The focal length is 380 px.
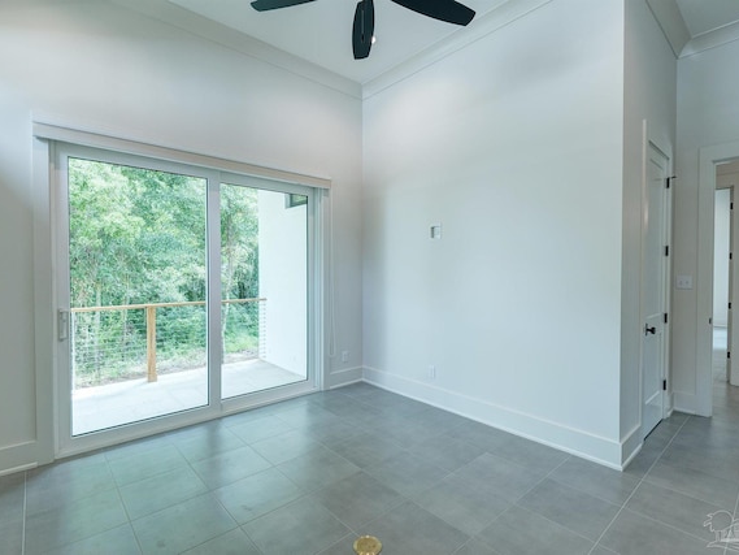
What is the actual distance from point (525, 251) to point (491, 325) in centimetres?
69

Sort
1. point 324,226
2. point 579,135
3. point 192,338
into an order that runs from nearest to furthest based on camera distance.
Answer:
point 579,135
point 192,338
point 324,226

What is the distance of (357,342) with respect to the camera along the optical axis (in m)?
4.43

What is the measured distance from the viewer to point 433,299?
371 cm

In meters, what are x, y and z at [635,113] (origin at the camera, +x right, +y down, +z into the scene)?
(1.87, -1.15, 2.68)

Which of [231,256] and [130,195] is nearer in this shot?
[130,195]

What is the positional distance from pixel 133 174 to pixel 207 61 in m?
1.18

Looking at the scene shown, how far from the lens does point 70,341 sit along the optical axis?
269 cm

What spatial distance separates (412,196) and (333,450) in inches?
97.7

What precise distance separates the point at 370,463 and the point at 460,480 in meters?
0.60

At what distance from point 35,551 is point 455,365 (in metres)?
3.00

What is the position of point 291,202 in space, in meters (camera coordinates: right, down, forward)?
(-0.85, -0.81, 4.04)

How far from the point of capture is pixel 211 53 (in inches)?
127

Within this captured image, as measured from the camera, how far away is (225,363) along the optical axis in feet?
11.6

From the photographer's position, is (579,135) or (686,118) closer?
(579,135)

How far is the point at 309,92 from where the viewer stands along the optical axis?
393cm

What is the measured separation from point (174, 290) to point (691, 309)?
4652 millimetres

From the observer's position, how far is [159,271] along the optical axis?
10.2 feet

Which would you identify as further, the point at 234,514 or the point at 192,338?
the point at 192,338

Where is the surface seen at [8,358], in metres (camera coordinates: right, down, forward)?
(-2.37, 0.53, 2.41)

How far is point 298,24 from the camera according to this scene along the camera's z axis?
3.18 meters

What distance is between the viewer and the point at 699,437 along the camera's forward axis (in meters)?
3.04

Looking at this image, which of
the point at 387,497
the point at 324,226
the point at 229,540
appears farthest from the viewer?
the point at 324,226
